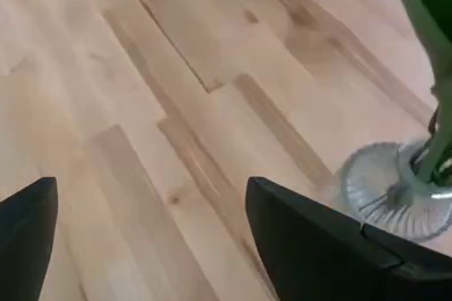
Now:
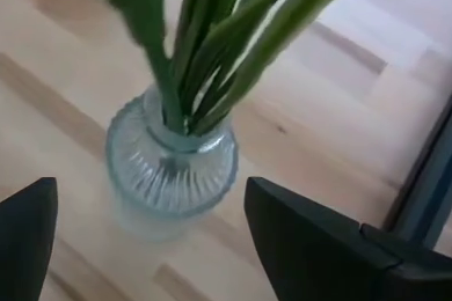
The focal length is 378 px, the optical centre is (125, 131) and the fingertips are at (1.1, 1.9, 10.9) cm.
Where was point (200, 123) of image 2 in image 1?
[449, 177]
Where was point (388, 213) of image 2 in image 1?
out of view
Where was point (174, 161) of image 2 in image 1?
[399, 198]
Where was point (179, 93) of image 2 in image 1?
[443, 153]
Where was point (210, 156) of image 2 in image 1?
[434, 205]
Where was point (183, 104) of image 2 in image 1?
[439, 161]
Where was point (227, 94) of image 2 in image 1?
out of view
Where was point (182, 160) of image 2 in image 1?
[409, 198]
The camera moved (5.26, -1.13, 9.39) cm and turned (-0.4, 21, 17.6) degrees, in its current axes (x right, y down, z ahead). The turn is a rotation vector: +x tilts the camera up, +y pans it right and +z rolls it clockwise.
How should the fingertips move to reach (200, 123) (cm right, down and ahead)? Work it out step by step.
In image 1: (449, 177)
Lens distortion: too large to triangulate
Depth ≈ 11.9 cm
Right of the camera = (x - centre x) · depth / focal length = (200 - 125) · 11.9 / 378 = 2.4 cm
Down from the camera = (y - centre y) · depth / focal length = (123 - 131) · 11.9 / 378 = -0.3 cm
Offset = (right, down, depth) - fingertips = (2.4, -0.3, 11.9) - (1.1, 1.9, 10.9) = (1.3, -2.2, 1.0) cm
Would the fingertips close on that exact spot? no
